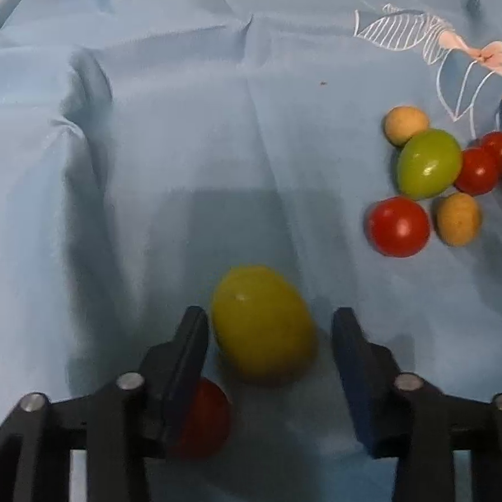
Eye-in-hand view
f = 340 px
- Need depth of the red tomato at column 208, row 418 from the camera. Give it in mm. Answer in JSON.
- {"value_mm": 98}
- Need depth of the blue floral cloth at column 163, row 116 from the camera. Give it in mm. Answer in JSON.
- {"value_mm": 181}
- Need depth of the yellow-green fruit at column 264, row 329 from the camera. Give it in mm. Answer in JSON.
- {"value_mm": 101}
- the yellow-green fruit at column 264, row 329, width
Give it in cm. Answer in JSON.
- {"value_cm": 3.2}
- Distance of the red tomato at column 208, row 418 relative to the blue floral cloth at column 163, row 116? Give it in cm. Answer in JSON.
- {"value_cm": 15.7}
